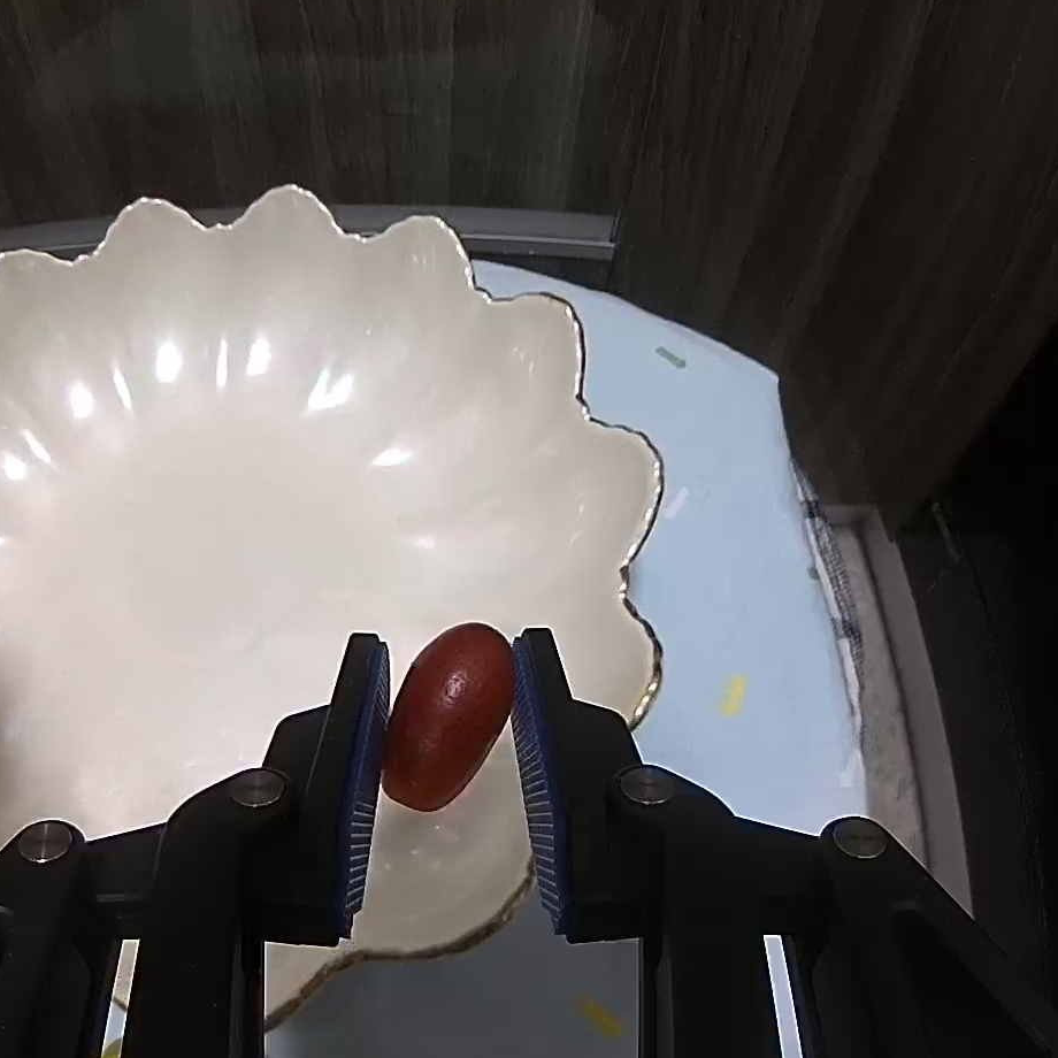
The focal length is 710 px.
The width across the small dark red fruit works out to two centimetres.
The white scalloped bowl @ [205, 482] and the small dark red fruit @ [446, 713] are eighteen centimetres apart.
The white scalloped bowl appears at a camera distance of twenty-six centimetres.
